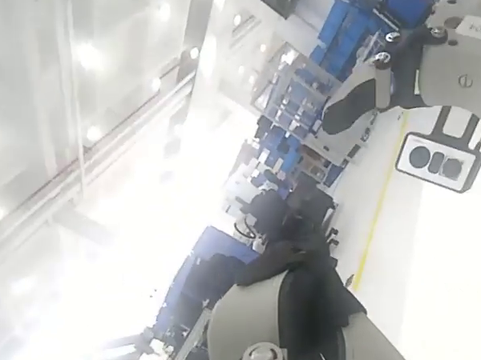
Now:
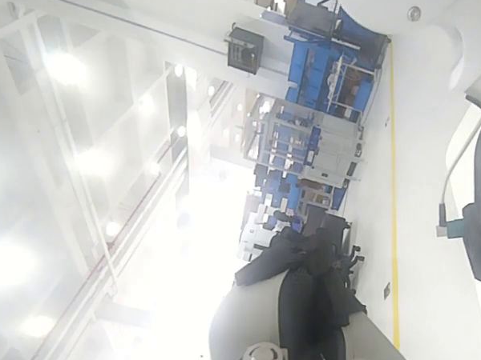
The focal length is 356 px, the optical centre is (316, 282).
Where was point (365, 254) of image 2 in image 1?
[340, 238]
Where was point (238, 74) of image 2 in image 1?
[269, 12]
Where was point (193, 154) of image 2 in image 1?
[200, 81]
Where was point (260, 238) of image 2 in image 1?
[244, 191]
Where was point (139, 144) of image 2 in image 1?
[144, 52]
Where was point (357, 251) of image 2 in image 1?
[333, 234]
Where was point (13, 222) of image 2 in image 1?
out of view
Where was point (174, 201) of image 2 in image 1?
[167, 125]
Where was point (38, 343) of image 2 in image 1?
out of view
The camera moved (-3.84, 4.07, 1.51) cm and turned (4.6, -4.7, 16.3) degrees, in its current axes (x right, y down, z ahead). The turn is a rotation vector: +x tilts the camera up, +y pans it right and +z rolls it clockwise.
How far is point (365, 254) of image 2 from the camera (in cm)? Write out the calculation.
In image 1: (340, 238)
Lens distortion: small
Without the rotation = (340, 238) rotated by (-4.6, 4.7, -16.3) degrees = (360, 257)
Disparity in x = 360 - 365 = -5 px, too small to triangulate
Depth ≈ 399.3 cm
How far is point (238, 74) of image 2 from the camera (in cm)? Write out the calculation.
In image 1: (269, 12)
Lens distortion: small
Without the rotation = (269, 12) rotated by (-4.6, 4.7, -16.3) degrees = (235, 76)
Disparity in x = 235 - 238 = -3 px, too small to triangulate
Depth ≈ 515.7 cm
